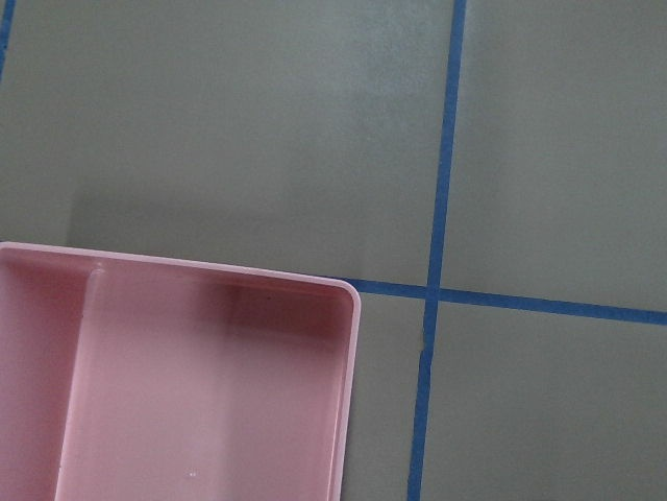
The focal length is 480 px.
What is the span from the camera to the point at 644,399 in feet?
1.217

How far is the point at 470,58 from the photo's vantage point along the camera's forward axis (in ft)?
1.333

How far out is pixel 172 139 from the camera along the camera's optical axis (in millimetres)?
418

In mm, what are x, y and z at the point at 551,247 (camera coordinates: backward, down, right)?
(-387, -1, 174)

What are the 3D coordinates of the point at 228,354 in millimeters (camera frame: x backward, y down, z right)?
(-394, 86, -87)

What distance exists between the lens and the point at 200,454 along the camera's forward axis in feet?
1.272

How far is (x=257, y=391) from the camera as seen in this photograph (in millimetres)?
389

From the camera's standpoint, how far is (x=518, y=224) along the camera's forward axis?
390mm

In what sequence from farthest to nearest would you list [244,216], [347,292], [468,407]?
[244,216]
[468,407]
[347,292]

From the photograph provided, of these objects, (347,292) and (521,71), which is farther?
(521,71)

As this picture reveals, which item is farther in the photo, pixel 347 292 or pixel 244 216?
pixel 244 216

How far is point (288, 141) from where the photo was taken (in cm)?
41.0

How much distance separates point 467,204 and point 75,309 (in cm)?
33.4

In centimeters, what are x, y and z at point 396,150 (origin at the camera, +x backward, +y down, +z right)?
(-40.3, -8.2, 5.2)

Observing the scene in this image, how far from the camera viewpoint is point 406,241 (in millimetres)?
395

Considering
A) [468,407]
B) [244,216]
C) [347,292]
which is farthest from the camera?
[244,216]

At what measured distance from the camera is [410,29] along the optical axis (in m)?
0.412

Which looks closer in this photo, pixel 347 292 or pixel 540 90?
pixel 347 292

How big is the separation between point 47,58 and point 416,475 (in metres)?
0.478

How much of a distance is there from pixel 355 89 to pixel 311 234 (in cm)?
13.0

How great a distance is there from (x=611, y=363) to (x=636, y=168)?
0.157 metres

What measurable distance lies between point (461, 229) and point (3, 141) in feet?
1.339

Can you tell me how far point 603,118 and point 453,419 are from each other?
27.2 centimetres
